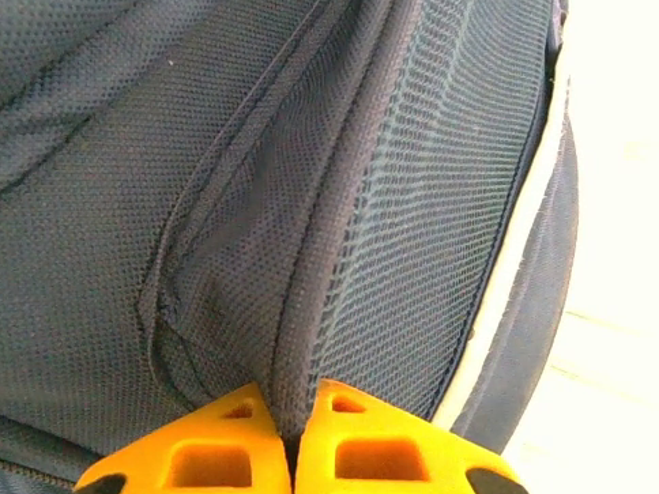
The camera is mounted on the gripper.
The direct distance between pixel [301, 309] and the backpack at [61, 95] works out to 2.2 inches.
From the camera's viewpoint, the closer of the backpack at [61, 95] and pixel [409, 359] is the backpack at [61, 95].
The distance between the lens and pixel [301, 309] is 3.0 inches.
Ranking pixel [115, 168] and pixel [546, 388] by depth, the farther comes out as pixel [546, 388].
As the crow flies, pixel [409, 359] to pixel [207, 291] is 1.9 inches.
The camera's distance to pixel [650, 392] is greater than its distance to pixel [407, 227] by 22.1 inches.
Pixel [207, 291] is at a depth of 3.6 inches.
